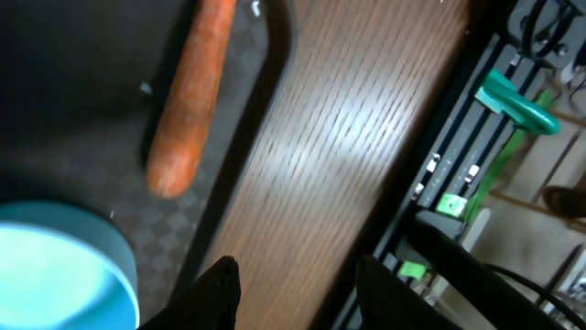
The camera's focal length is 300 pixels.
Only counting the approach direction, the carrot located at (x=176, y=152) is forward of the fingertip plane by 2.9 inches.
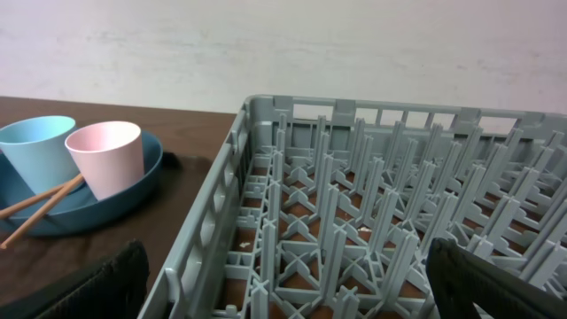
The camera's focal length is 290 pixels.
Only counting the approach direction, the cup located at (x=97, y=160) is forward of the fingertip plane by 7.9 inches.
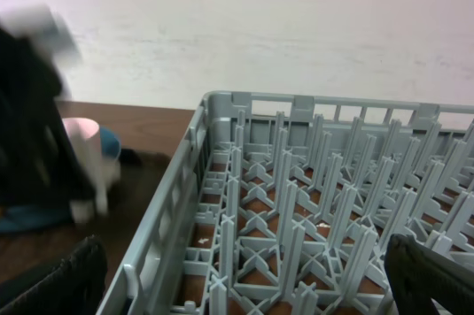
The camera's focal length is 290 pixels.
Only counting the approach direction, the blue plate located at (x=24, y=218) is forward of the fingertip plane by 6.3 inches.
